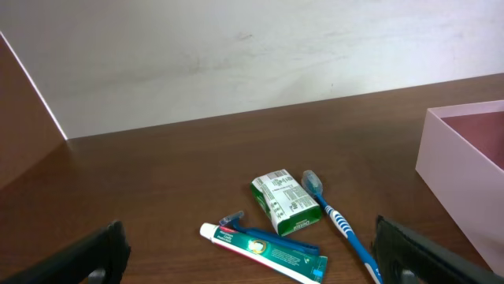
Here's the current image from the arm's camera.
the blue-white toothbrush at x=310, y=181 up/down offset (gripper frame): Down 13 cm
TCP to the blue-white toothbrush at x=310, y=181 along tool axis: 21 cm
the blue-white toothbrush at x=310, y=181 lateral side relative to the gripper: Right
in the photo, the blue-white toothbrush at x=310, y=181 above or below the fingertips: Above
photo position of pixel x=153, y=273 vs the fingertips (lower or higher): Lower
